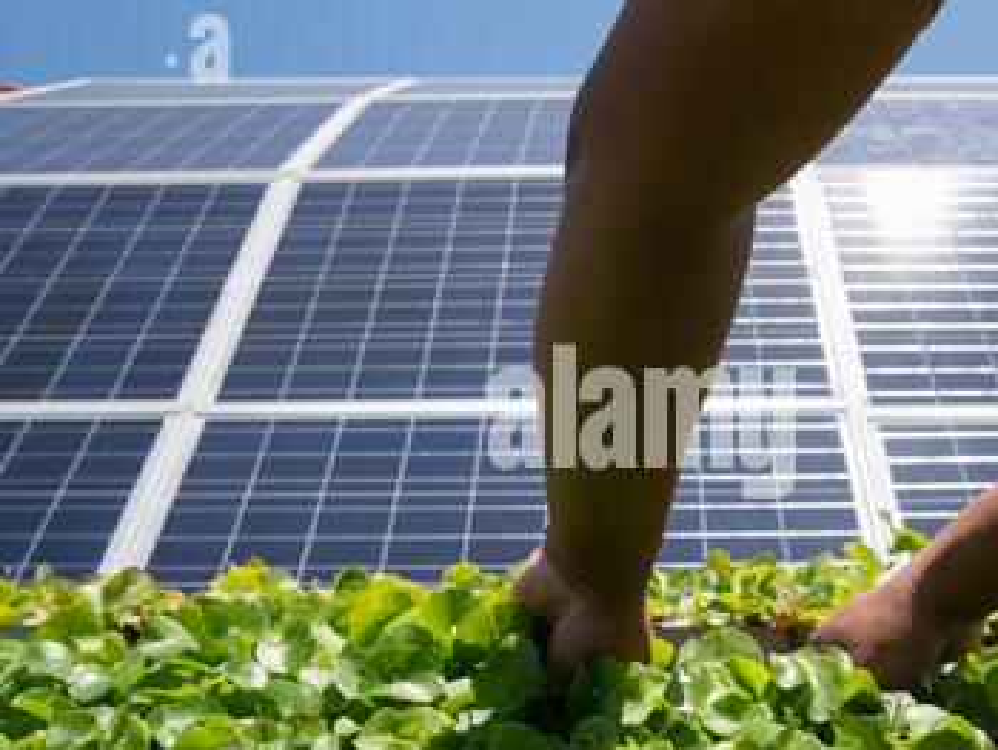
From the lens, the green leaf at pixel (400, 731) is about 105.0 cm away.
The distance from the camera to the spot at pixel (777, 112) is 98.9 cm.
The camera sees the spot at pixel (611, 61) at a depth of 101.5 cm.
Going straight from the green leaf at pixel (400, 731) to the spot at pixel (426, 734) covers 1.3 cm.
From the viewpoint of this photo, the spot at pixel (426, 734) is 105.1 cm away.
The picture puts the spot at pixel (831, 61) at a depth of 98.2 cm.
